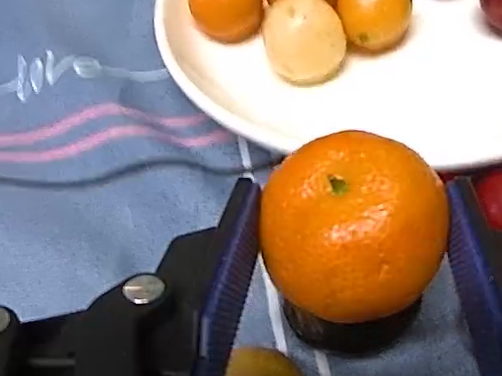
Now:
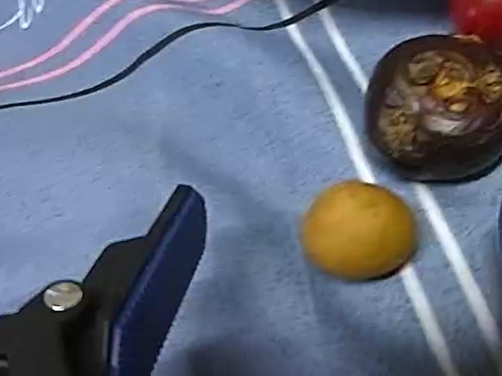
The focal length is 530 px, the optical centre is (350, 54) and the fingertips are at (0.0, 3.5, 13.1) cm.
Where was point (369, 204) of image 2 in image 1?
[269, 371]
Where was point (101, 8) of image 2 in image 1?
[87, 112]
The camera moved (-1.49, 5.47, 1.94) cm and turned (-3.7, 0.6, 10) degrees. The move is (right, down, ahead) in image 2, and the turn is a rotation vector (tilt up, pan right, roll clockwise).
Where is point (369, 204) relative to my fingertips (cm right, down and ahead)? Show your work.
Same point in image 1: (269, 371)
Lens distortion: too large to triangulate
Estimated depth ≈ 12.6 cm
Right of the camera = (x - centre x) × depth / focal length = (369 - 350) × 12.6 / 530 = 0.5 cm
Down from the camera = (y - centre y) × depth / focal length = (204 - 54) × 12.6 / 530 = 3.6 cm
Offset = (right, down, depth) - fingertips = (0.5, 3.6, 12.6) - (0.0, 3.5, 13.1) = (0.5, 0.1, -0.5) cm
Would the fingertips close on that exact spot? yes
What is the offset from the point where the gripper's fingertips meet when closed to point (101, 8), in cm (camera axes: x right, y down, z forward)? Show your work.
Same point in image 1: (87, 112)
Lens distortion: too large to triangulate
Estimated depth ≈ 21.7 cm
Right of the camera ≈ -11.1 cm
Down from the camera ≈ -2.1 cm
Offset = (right, down, depth) - fingertips = (-11.1, -2.1, 21.7) - (0.0, 3.5, 13.1) = (-11.1, -5.6, 8.6) cm
Would the fingertips close on that exact spot? no
